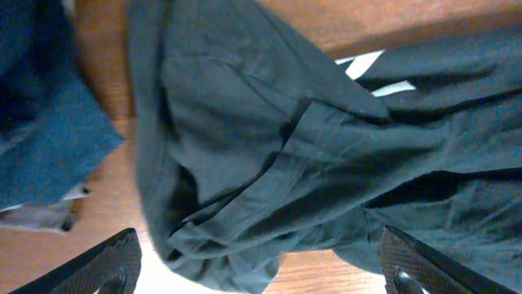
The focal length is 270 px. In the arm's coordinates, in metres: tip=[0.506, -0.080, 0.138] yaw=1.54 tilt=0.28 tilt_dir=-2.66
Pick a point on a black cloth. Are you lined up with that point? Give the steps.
Black cloth: pixel (289, 162)
Going straight down, the gripper lands at: (279, 164)
Offset right in the picture ≈ 0.006 m
Offset up in the picture ≈ 0.000 m
Picture right, in the arm's axes = (cos(yaw), sin(yaw)) = (cos(1.54), sin(1.54)) = (0.031, 1.000)
Picture up, in the arm's axes = (-sin(yaw), cos(yaw)) = (-1.000, 0.031)
Move = offset right · picture right + offset up · picture up = 0.006 · (0.031, 1.000) + 0.000 · (-1.000, 0.031) = (0.000, 0.006) m
Goal = tip + move = (0.506, -0.080) + (0.000, 0.006) = (0.506, -0.074) m
Distance to move = √(0.000² + 0.006²) = 0.006 m
Lined up (within 0.02 m)? 0.006 < 0.02, so yes
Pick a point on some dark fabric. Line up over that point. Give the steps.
Dark fabric: pixel (59, 135)
Going straight down, the gripper lands at: (279, 164)
Offset right in the picture ≈ -0.156 m
Offset up in the picture ≈ 0.019 m
Picture right, in the arm's axes = (cos(yaw), sin(yaw)) = (cos(1.54), sin(1.54)) = (0.031, 1.000)
Picture up, in the arm's axes = (-sin(yaw), cos(yaw)) = (-1.000, 0.031)
Move = offset right · picture right + offset up · picture up = -0.156 · (0.031, 1.000) + 0.019 · (-1.000, 0.031) = (-0.024, -0.155) m
Goal = tip + move = (0.506, -0.080) + (-0.024, -0.155) = (0.482, -0.235) m
Distance to move = √((-0.024)² + (-0.155)²) = 0.157 m
Lined up before the move (within 0.02 m)? 0.157 ≥ 0.02, so no
